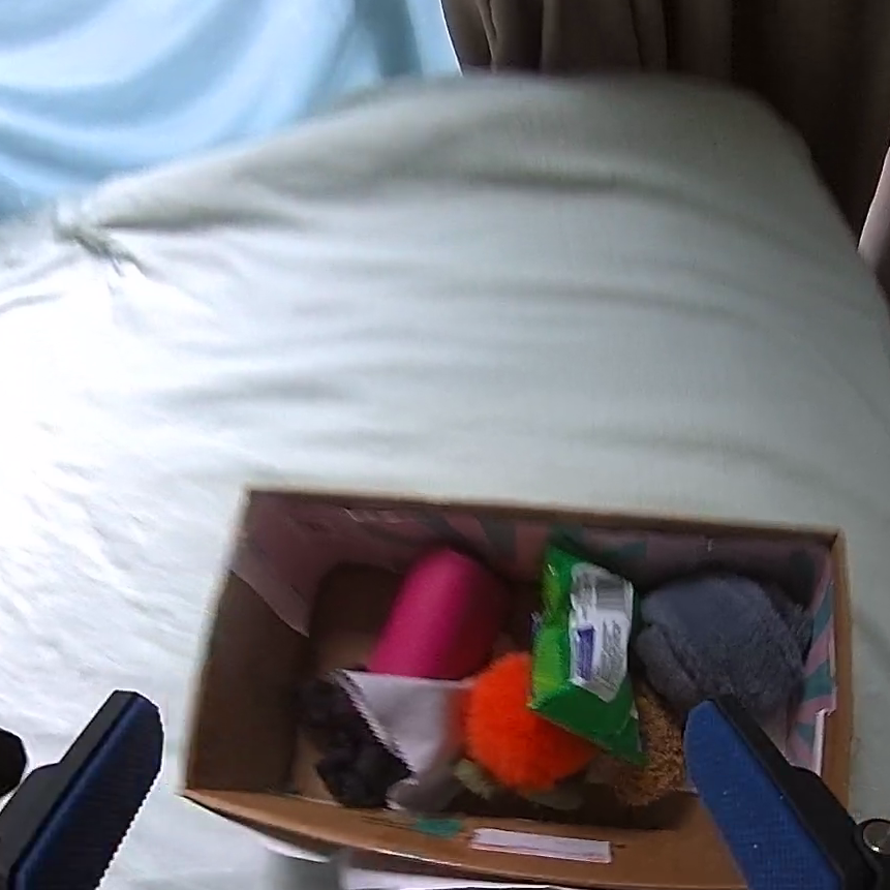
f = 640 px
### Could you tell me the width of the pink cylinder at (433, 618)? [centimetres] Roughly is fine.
6 cm

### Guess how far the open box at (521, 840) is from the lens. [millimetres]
275 mm

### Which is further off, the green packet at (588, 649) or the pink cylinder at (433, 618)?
the pink cylinder

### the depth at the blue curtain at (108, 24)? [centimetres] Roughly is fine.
66 cm

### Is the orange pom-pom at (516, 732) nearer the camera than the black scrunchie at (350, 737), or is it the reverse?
the orange pom-pom

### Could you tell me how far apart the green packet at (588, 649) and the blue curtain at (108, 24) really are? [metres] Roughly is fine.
1.07 m

